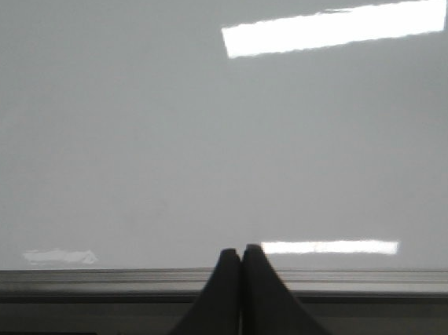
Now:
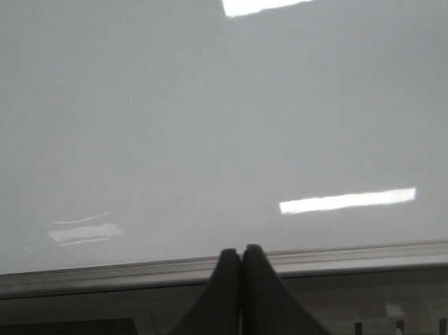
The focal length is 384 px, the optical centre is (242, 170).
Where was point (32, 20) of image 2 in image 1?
[36, 17]
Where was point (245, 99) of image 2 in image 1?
[240, 110]
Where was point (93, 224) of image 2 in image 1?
[69, 225]
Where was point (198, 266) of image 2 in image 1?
[174, 277]
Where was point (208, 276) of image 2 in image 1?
[184, 289]
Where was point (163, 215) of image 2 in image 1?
[144, 220]
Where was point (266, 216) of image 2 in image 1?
[250, 230]
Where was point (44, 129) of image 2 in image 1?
[32, 124]
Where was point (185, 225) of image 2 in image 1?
[165, 233]
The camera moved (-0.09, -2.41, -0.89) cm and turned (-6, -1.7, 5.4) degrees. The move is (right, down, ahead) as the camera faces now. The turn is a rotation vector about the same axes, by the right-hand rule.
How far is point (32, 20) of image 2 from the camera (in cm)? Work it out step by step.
In image 1: (36, 17)
Lens distortion: small
With the camera's turn undone = (36, 17) rotated by (6, 1.7, -5.4) degrees = (26, -8)
Parallax in y = -8 − 20 = -28 px
Pixels from centre = -8 − 170 = -178 px
Depth = (focal length × move down − pixels from centre × move ahead) / parallax = (384 × (-2.41) − (-178) × (-0.89)) / (-28) = (-925.44 − 158.42) / (-28) = -1083.86 / (-28) = 38.7 cm
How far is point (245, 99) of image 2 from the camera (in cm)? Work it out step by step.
In image 1: (240, 110)
Lens distortion: small
With the camera's turn undone = (240, 110) rotated by (6, 1.7, -5.4) degrees = (244, 68)
Parallax in y = 68 − 99 = -31 px
Pixels from centre = 68 − 170 = -102 px
Depth = (focal length × move down − pixels from centre × move ahead) / parallax = (384 × (-2.41) − (-102) × (-0.89)) / (-31) = (-925.44 − 90.78) / (-31) = -1016.22 / (-31) = 32.8 cm
